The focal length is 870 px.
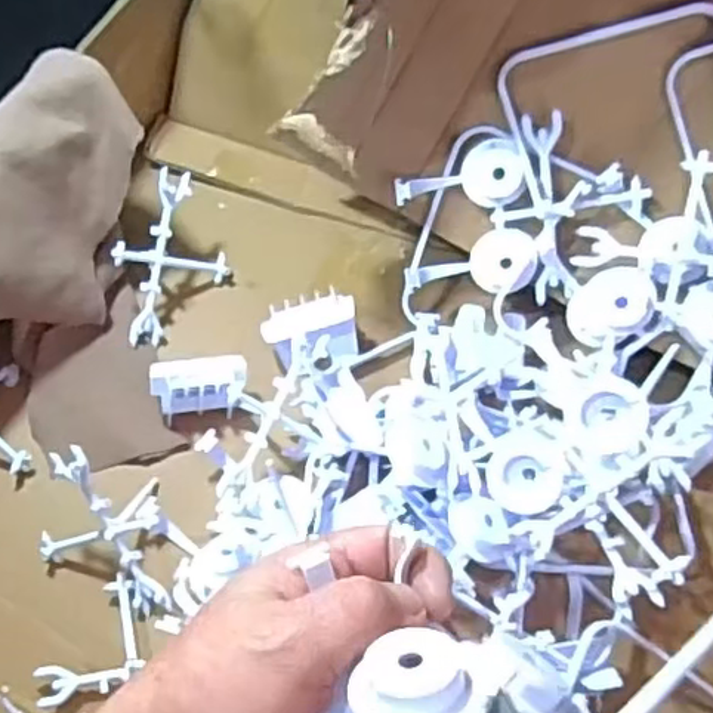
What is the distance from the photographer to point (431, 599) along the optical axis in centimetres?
30.8

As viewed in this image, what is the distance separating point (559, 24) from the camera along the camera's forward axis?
58.7cm

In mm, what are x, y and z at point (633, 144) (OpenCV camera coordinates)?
(167, -130, 588)

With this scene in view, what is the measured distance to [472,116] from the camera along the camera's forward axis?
586 millimetres

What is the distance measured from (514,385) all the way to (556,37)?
218mm

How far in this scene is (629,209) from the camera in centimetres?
58.3

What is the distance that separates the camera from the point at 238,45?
618mm

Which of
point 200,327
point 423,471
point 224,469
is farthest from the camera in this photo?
point 200,327

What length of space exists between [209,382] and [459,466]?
0.160m

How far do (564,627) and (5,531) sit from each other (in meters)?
0.351

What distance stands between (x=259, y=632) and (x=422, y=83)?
39.3 centimetres

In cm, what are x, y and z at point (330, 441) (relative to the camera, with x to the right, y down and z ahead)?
(-1.8, 5.4, 54.3)

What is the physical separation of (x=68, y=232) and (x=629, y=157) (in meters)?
0.353

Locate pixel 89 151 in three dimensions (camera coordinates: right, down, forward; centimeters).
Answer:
(-16.5, -12.5, 52.5)

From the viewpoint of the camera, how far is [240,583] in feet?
0.990

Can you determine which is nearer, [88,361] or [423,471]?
[423,471]

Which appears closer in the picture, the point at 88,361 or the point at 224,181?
the point at 88,361

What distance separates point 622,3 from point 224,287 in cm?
30.2

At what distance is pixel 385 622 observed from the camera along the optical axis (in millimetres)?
285

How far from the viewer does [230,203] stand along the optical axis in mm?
634

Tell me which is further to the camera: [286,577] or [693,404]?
[693,404]

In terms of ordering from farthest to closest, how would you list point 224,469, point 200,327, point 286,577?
point 200,327, point 224,469, point 286,577

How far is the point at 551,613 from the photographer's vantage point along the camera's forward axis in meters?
0.545
